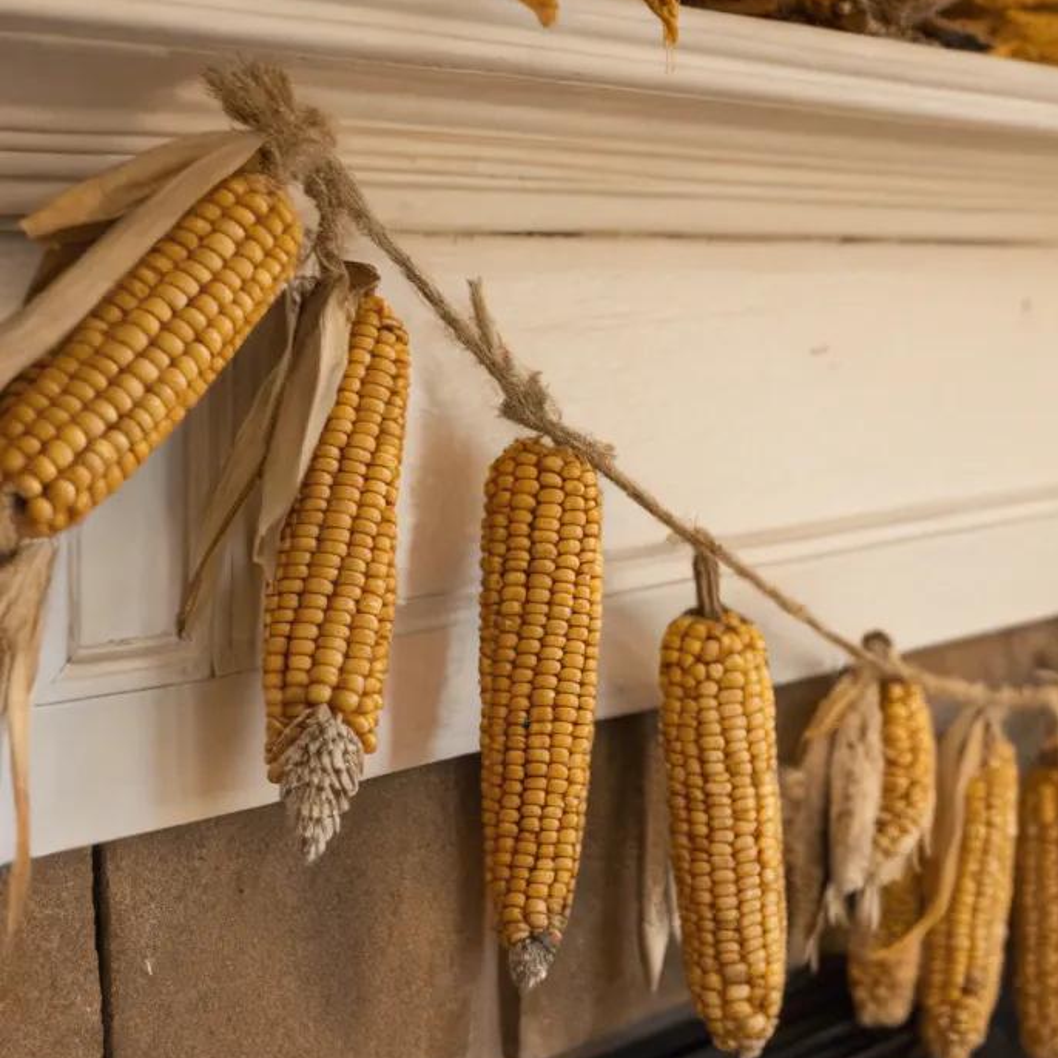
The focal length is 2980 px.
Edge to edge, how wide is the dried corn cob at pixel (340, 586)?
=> 4 cm
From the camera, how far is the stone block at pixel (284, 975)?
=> 112 cm
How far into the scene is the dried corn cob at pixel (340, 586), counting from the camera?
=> 99 cm
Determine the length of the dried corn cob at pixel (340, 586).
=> 19 cm
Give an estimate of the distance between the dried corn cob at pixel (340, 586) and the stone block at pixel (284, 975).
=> 20 cm
